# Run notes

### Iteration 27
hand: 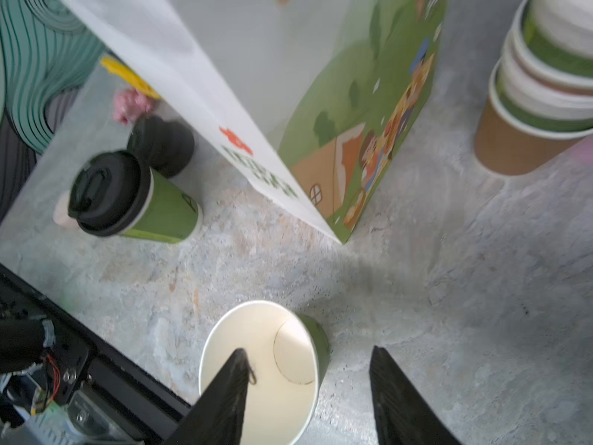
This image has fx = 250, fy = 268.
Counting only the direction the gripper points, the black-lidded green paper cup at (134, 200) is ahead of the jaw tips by 6.5 inches.

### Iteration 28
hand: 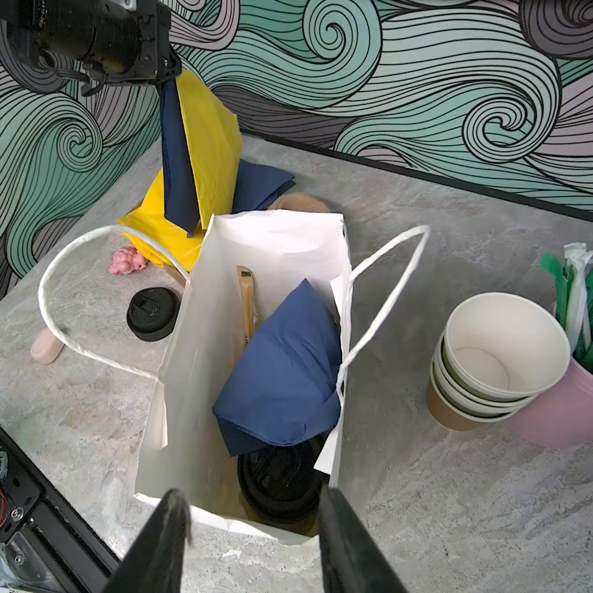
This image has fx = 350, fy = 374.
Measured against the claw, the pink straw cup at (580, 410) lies right.
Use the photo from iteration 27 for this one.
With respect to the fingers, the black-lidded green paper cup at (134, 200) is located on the left.
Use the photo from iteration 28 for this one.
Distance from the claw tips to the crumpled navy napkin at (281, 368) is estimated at 7.5 inches.
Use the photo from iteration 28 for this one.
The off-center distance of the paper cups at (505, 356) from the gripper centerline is 10.2 inches right.
